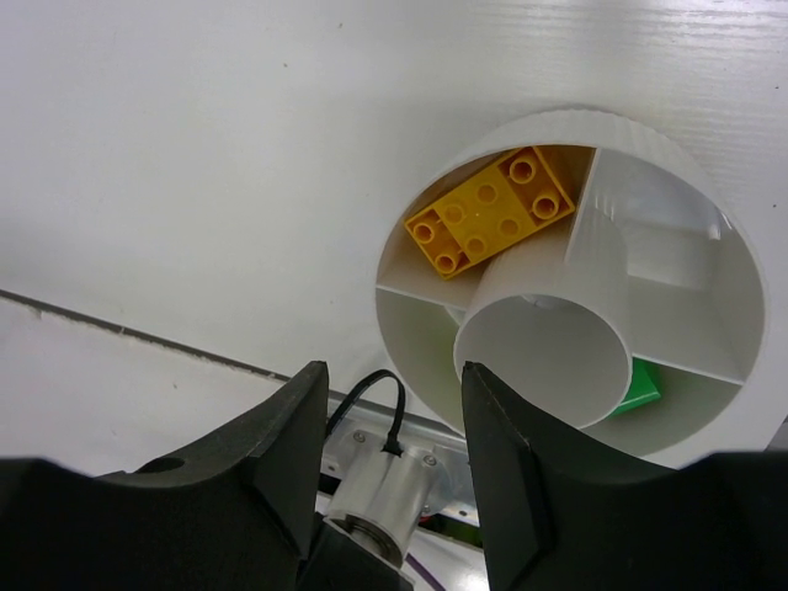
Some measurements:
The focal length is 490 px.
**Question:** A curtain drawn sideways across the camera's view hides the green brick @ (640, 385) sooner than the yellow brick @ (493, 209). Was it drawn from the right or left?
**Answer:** right

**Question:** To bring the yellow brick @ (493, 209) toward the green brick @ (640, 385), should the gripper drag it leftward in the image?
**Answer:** no

